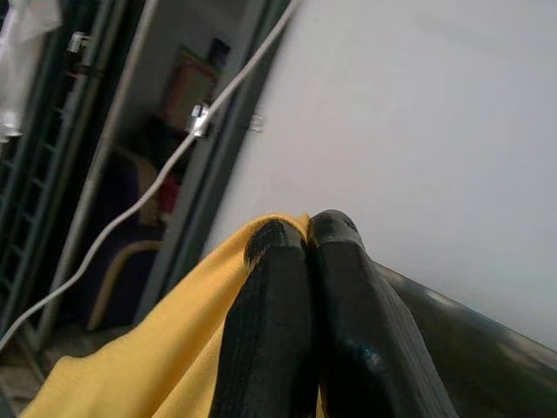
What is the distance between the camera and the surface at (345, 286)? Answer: about 6.3 cm
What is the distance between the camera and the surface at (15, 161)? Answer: about 108.9 cm
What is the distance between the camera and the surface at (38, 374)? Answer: about 123.5 cm
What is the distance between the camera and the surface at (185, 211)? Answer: about 76.3 cm
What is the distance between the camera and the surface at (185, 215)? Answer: about 76.3 cm
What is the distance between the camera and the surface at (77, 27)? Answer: about 95.8 cm
